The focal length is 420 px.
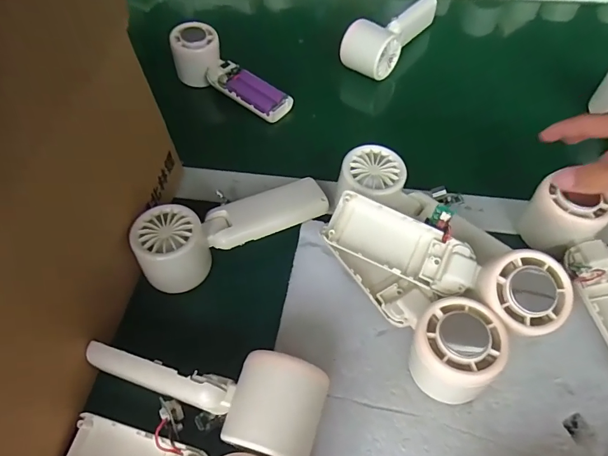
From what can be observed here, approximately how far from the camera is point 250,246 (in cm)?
37.4

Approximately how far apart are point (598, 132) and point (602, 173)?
3.7cm

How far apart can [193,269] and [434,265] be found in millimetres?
188

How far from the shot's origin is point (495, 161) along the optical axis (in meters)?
0.390

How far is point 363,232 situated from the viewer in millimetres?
313

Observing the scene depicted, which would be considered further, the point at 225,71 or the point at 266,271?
the point at 225,71

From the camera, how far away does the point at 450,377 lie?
249 mm

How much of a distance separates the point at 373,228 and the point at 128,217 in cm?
18.9

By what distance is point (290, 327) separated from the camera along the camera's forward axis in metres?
0.323

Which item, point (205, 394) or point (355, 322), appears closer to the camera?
point (205, 394)

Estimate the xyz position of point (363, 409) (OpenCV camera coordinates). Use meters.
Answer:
(0.041, 0.124, 0.287)

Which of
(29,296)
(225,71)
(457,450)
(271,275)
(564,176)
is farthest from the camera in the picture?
(225,71)

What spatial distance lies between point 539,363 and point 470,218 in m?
0.141

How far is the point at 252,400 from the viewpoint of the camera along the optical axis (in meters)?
0.251

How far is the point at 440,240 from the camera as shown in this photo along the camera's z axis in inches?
12.19

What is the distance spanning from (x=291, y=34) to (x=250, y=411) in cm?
68.8

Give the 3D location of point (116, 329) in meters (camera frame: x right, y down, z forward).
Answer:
(-0.143, 0.078, 0.321)

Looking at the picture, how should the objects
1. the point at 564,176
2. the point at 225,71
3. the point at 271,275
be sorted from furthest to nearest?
the point at 225,71, the point at 271,275, the point at 564,176

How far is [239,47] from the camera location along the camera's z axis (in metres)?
0.763

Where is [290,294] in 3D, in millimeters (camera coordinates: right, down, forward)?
(-11, 54, 339)

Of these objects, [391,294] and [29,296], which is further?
[391,294]

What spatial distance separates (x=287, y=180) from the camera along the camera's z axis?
16.50 inches

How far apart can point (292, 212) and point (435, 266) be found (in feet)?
0.428
